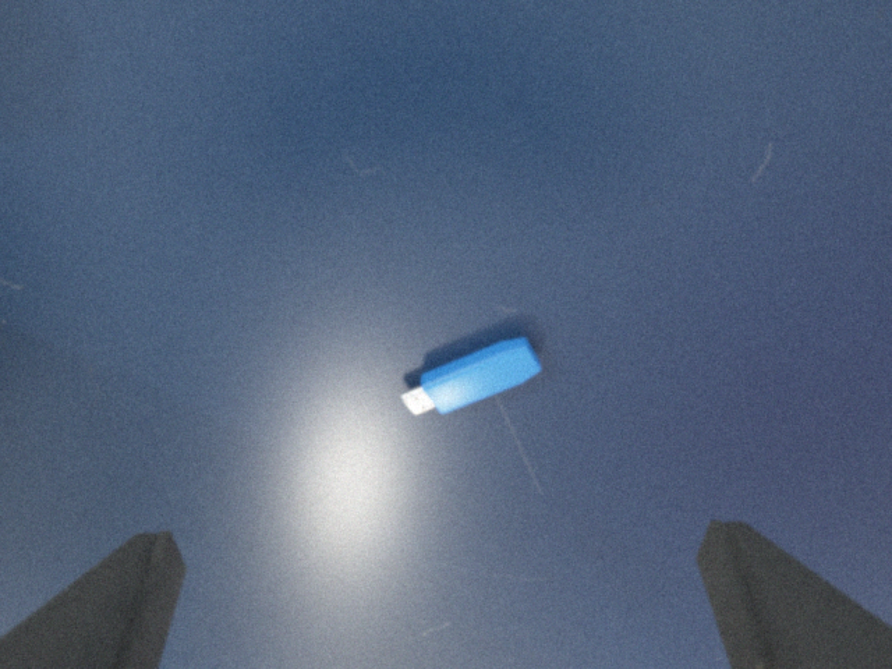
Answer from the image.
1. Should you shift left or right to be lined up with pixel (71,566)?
Left
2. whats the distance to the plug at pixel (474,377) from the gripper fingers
About 62 mm
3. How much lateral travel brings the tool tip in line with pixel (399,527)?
Left: 13 mm
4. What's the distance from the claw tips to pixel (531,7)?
About 98 mm
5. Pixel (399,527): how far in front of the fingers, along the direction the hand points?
About 65 mm
